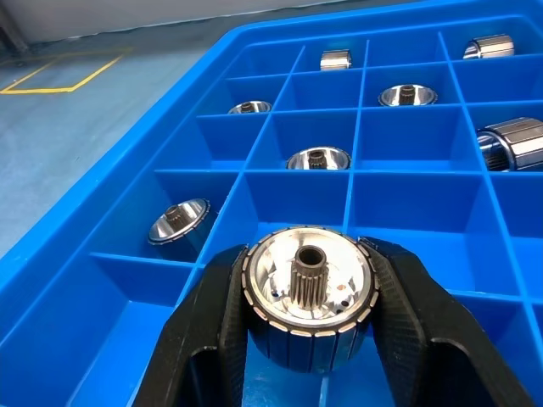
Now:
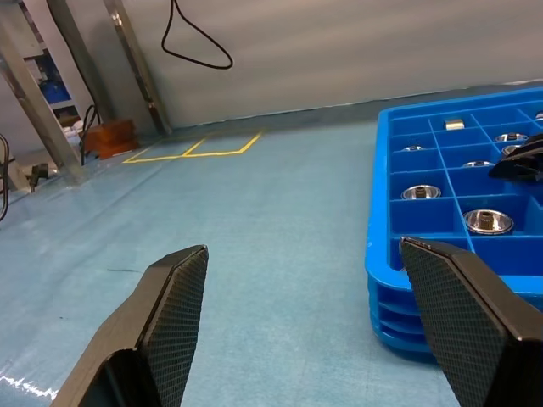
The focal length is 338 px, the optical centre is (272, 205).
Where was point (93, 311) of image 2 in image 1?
out of view
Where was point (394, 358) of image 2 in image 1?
out of view
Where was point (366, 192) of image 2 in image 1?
hidden
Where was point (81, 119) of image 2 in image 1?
out of view
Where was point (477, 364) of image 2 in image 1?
on the gripper
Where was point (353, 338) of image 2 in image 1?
out of view
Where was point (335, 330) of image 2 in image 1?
out of view
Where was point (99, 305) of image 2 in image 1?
out of view
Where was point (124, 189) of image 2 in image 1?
out of view
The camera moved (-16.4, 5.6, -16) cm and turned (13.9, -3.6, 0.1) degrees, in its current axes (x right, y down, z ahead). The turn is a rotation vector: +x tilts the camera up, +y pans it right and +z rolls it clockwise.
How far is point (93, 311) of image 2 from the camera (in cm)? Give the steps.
Match in image 1: out of view, so can't triangulate
Estimated depth ≈ 30.4 cm
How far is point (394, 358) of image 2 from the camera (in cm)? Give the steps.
Match in image 1: out of view, so can't triangulate
Estimated depth ≈ 20.0 cm
